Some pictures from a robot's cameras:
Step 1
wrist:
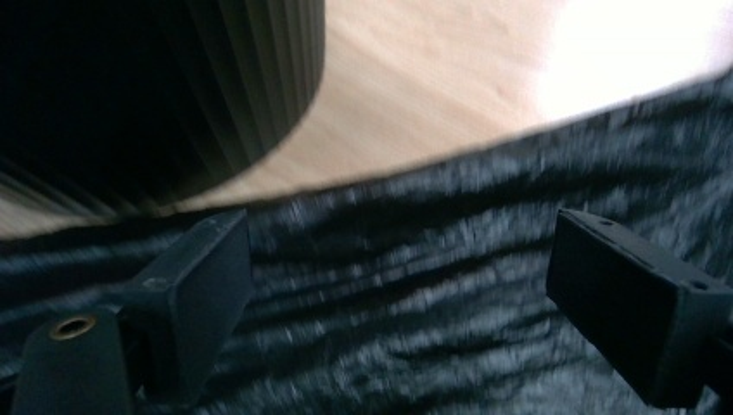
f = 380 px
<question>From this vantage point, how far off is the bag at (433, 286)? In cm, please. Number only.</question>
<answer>15.5</answer>
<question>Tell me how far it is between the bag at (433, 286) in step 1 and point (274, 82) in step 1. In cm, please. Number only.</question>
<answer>10.7</answer>
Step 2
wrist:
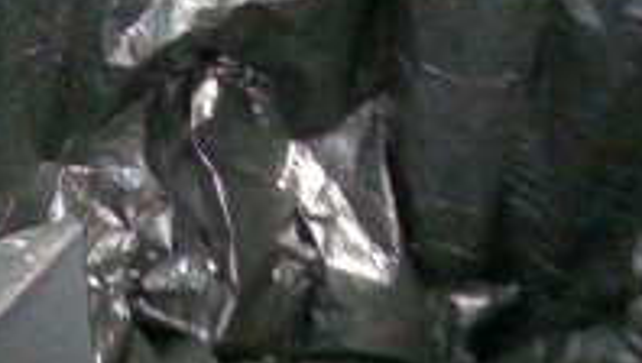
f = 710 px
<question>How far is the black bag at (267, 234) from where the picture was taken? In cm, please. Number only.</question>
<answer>20.0</answer>
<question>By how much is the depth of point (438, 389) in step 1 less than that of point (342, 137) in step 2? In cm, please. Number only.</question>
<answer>6.2</answer>
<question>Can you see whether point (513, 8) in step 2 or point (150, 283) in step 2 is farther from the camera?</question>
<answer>point (150, 283) in step 2</answer>
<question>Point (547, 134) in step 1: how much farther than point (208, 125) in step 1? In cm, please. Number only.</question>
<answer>3.9</answer>
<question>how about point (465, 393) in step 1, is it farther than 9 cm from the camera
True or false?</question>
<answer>true</answer>
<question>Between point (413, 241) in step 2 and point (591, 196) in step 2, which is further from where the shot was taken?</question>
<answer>point (413, 241) in step 2</answer>
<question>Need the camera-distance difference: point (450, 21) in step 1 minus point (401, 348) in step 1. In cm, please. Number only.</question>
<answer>8.5</answer>
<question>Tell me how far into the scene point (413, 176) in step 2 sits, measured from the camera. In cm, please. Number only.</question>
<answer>19.2</answer>
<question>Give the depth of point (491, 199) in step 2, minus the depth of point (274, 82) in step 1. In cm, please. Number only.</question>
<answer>3.4</answer>
